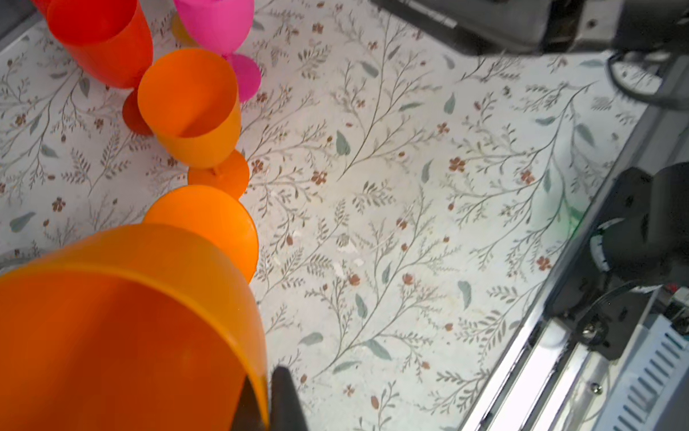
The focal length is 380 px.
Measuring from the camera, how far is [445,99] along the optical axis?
20.18 inches

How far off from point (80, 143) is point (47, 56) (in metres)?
0.148

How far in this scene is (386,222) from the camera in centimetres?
45.8

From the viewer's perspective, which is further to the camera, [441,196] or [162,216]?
[441,196]

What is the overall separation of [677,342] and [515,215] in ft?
0.582

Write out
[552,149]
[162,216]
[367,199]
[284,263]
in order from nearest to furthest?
[162,216] < [284,263] < [367,199] < [552,149]

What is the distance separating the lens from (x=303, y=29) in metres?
0.515

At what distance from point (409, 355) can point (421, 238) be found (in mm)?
114

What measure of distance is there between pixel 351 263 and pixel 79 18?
1.210 feet

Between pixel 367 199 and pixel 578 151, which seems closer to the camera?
pixel 367 199

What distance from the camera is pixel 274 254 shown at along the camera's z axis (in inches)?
16.92

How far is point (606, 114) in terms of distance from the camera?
0.535 m

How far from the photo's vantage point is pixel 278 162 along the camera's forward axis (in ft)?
1.506

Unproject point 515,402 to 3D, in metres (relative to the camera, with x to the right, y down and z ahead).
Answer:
(0.155, 0.163, 0.431)

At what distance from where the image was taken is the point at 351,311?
42.8 cm

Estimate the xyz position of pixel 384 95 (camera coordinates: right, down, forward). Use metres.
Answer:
(0.048, -0.146, 0.503)

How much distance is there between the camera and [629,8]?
194mm

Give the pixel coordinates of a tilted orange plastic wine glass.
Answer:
[73,363]
